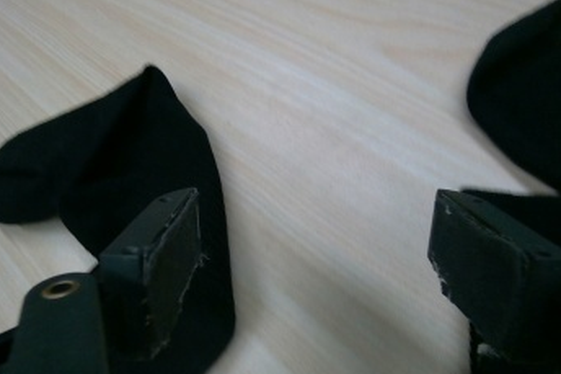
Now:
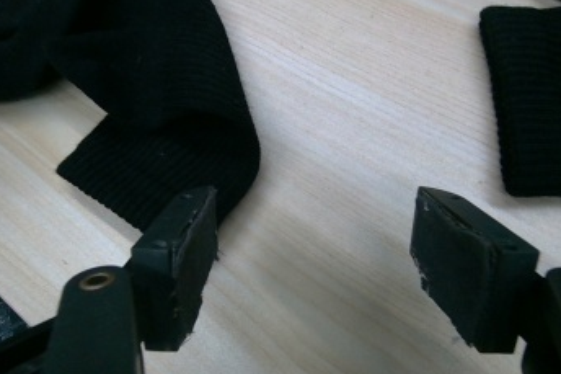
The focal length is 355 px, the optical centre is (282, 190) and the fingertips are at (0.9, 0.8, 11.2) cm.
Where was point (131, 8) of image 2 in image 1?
[141, 152]
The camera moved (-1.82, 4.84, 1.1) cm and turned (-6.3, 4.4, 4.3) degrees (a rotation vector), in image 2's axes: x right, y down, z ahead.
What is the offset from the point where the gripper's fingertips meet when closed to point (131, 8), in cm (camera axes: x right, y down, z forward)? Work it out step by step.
Match in image 1: (141, 152)
Lens distortion: small
Corrected for the turn = (141, 152) rotated by (6.3, -4.4, -4.3) degrees = (102, 122)
Shift in y = 122 - 8 = 114 px
Pixels from centre = 122 - 190 = -68 px
Depth = (focal length × move down - pixels from centre × move ahead) / shift = (355 × 4.84 - (-68) × 1.1) / 114 = (1718.2 - (-74.8)) / 114 = 1793 / 114 = 15.7 cm
Right of the camera = (x - centre x) × depth / focal length = (131 - 282) × 15.7 / 355 = -6.7 cm
Down from the camera = (y - centre y) × depth / focal length = (8 - 190) × 15.7 / 355 = -8.0 cm
Offset = (right, down, depth) - fingertips = (-6.7, -8.0, 15.7) - (0.9, 0.8, 11.2) = (-7.6, -8.8, 4.5) cm
Is that point where the fingertips would close? no
